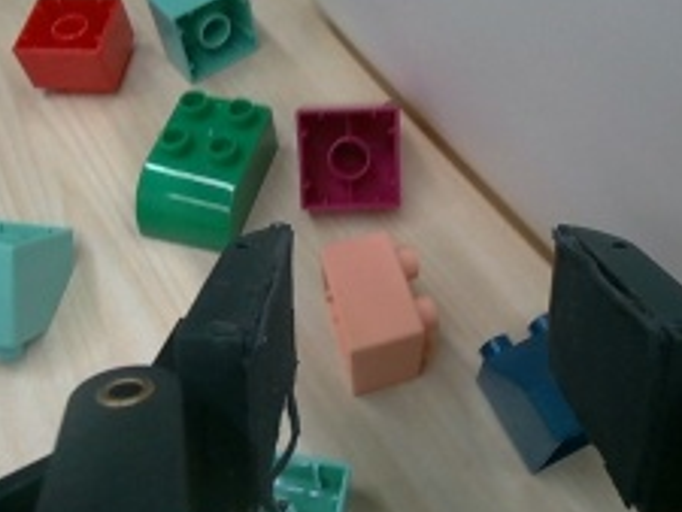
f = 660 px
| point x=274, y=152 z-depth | 22.9 centimetres |
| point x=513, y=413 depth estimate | 16.4 centimetres |
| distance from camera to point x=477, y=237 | 20.9 centimetres |
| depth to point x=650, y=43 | 11.9 centimetres |
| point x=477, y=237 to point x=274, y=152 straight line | 7.6 centimetres |
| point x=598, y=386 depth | 8.1 centimetres |
